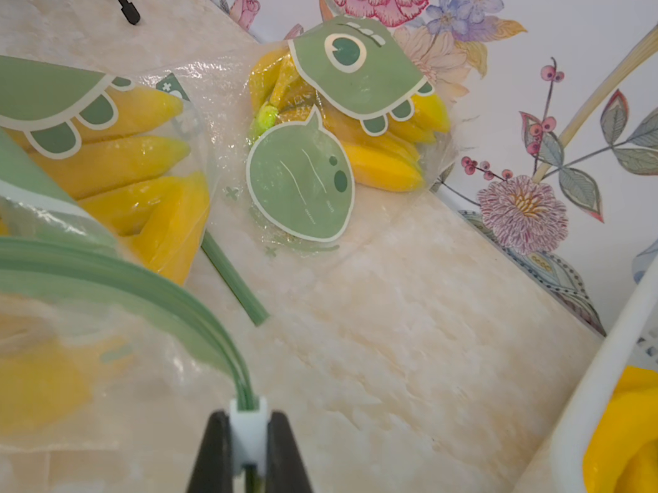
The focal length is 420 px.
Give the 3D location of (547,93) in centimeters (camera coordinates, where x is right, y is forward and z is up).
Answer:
(21.0, 44.4, 14.4)

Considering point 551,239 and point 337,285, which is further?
point 551,239

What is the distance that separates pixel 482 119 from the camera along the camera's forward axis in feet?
1.59

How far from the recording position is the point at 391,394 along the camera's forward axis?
0.33 metres

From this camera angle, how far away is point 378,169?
429 millimetres

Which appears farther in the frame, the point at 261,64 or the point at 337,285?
the point at 261,64

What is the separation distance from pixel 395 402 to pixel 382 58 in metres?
0.30

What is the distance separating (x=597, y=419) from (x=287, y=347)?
0.17 meters

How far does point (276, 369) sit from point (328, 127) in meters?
0.22

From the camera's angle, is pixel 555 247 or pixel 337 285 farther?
pixel 555 247

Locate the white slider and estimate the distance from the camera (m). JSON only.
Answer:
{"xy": [250, 420], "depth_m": 0.091}

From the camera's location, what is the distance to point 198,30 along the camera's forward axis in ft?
1.69

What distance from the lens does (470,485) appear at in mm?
316

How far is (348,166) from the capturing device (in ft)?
1.34

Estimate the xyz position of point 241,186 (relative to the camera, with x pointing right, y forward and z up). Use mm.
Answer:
(-84, 381, 53)

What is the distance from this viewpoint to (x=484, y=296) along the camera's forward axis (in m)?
0.44

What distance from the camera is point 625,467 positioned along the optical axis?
0.29 meters

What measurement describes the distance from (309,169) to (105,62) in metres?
0.25
